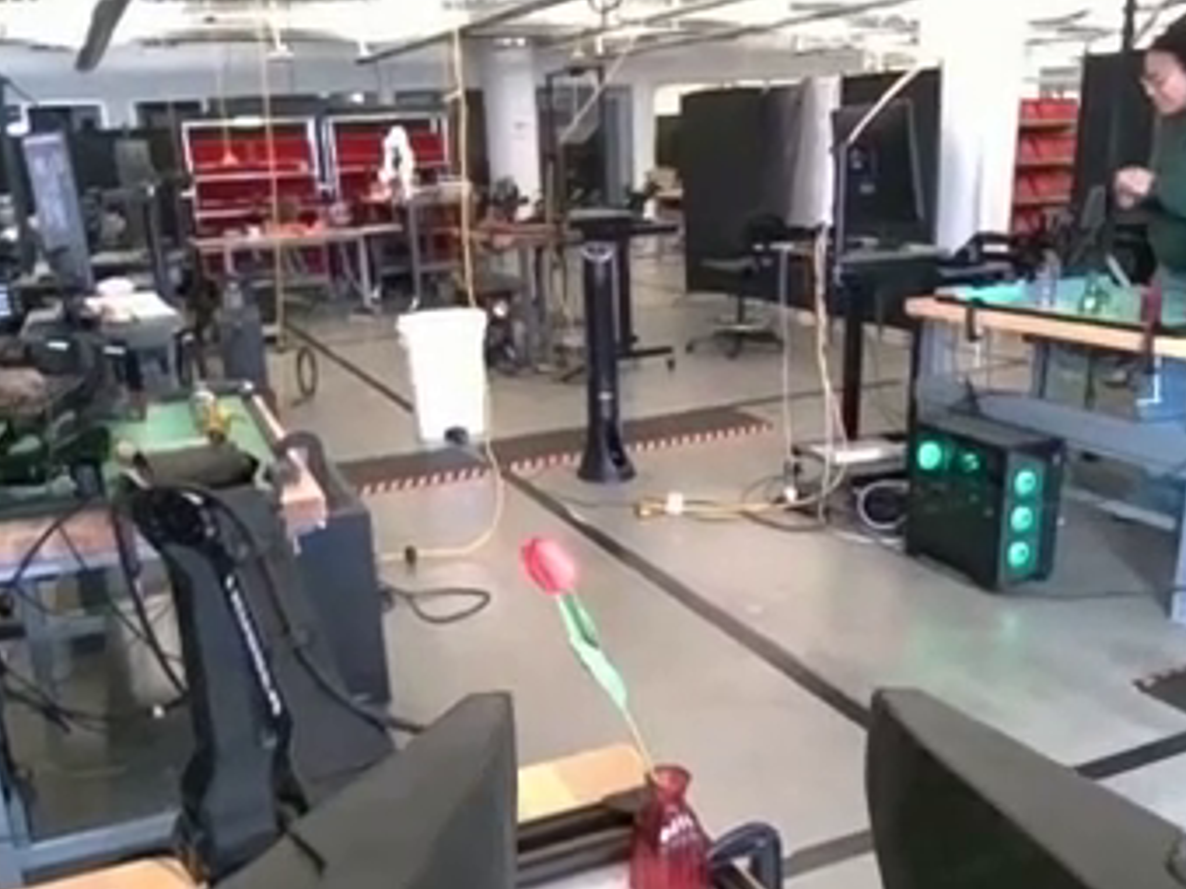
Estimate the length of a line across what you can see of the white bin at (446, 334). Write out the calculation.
Physical size: about 60.4 cm
Edge pixels: (440, 309), (444, 438)
Size in pixels = sqrt((444 - 440)^2 + (438 - 309)^2) = 129 px
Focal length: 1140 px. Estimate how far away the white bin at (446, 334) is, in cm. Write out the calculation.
Distance from the camera = focal length * physical size / size in pixels = 1140 * 60.4 / 129 = 533.8 cm
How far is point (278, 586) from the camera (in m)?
0.66
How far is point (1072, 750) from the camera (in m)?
2.70
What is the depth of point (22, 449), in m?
2.06
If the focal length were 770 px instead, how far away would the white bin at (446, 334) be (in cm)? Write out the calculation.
Distance from the camera = focal length * physical size / size in pixels = 770 * 60.4 / 129 = 360.5 cm
